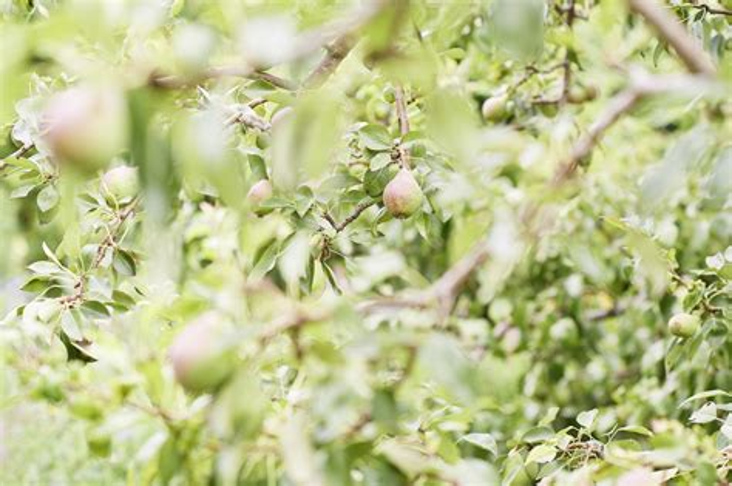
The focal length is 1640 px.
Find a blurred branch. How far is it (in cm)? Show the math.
Position in the image: (532, 209)
Endpoints: (362, 310), (698, 76)
Size in the image = √((698 − 362)² + (310 − 76)²) = 409 px
True size ≈ 40.0 cm
Distance from the camera = focal length × true size ÷ size in the image = 1640 × 40.0 ÷ 409 = 160.4 cm
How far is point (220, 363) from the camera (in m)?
1.537
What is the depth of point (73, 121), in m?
1.490
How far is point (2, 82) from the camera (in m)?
1.513
